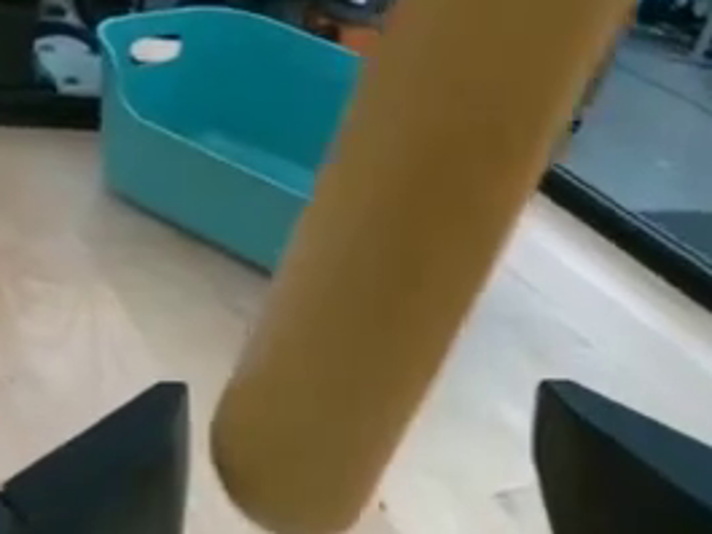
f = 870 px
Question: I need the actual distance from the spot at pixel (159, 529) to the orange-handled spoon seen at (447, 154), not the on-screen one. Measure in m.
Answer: 0.047 m

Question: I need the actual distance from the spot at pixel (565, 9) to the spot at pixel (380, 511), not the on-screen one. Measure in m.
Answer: 0.244 m

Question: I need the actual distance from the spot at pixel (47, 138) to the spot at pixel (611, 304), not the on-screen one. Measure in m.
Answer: 0.324 m

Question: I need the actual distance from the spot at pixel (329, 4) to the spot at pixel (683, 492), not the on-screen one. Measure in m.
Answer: 3.339 m

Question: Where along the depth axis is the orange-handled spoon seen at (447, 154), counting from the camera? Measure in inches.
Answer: 3.0 in

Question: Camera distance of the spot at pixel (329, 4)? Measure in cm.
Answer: 325.9 cm

